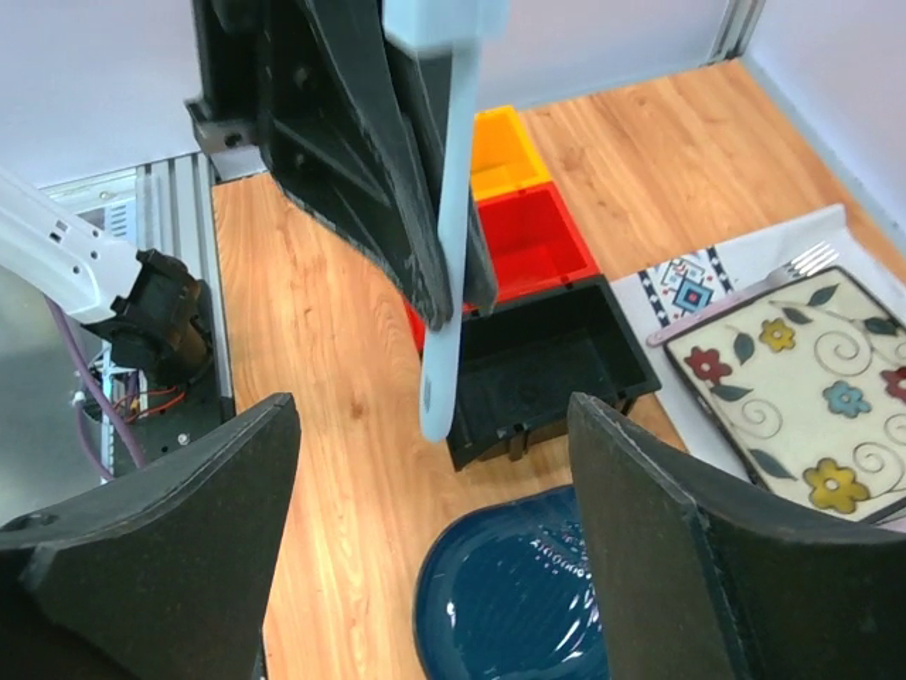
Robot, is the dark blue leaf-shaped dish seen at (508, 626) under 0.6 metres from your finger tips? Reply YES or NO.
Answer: YES
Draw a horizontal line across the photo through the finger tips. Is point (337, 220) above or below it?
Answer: above
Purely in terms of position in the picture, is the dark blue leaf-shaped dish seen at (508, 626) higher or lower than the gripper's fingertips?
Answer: lower
